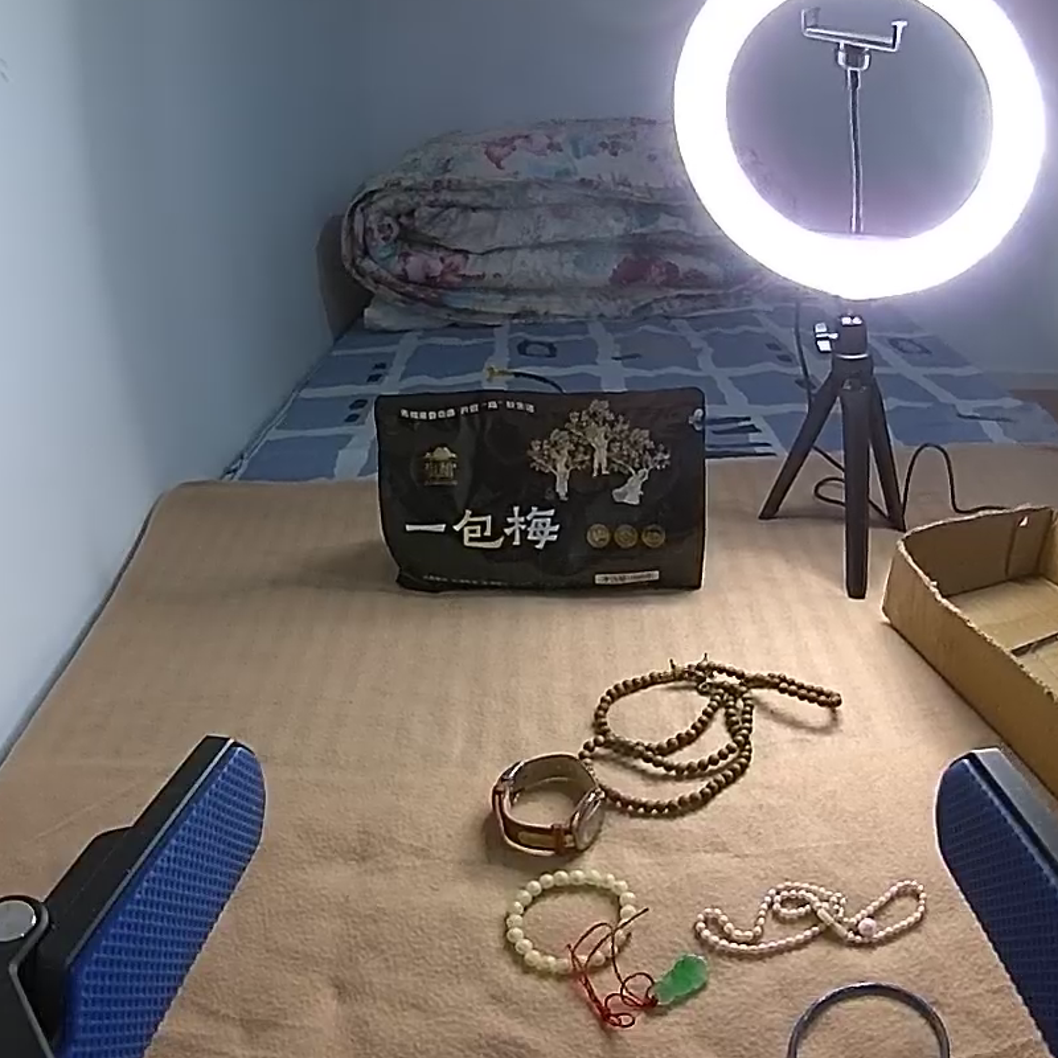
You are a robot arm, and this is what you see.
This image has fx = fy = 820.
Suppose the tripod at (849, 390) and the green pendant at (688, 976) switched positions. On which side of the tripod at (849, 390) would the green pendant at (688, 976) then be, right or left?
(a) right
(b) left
a
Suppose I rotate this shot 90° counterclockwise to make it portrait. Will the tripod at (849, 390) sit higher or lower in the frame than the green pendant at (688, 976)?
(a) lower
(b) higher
b
